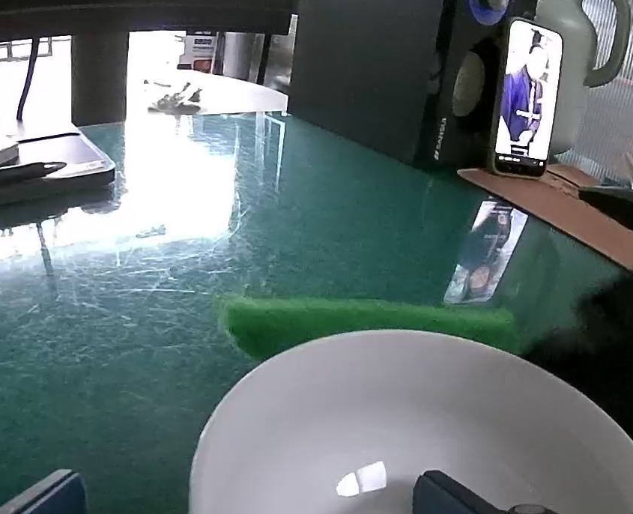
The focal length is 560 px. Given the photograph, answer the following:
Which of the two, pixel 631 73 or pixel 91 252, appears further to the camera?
pixel 631 73

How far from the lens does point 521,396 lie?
0.463 feet

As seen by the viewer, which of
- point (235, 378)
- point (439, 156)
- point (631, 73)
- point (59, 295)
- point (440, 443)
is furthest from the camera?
point (631, 73)

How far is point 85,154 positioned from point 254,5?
16.7 centimetres

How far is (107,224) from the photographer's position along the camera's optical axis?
0.981 feet

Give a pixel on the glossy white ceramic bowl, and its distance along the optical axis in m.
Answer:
[316, 426], 0.134 m

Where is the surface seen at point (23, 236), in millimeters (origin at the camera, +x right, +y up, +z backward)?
(-157, 15, -273)

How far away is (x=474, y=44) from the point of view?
0.453m

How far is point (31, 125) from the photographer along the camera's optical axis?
42.0cm

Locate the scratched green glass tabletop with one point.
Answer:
(16,315)

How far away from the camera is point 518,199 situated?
45.1cm

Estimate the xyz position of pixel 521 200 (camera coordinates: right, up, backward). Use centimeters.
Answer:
(17.5, 5.2, -45.3)

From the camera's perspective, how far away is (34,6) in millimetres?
299

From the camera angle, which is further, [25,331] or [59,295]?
[59,295]

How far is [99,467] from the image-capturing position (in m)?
0.151

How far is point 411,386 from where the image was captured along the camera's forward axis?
0.145m

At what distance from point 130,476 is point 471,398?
0.102 m

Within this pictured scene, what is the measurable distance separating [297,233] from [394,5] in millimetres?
266

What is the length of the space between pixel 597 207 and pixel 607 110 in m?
1.291
